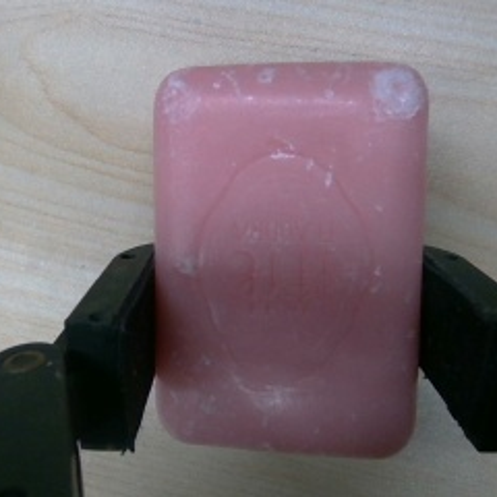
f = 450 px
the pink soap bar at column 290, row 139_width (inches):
1.7
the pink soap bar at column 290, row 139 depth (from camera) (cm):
6.8
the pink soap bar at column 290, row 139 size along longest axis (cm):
6.3
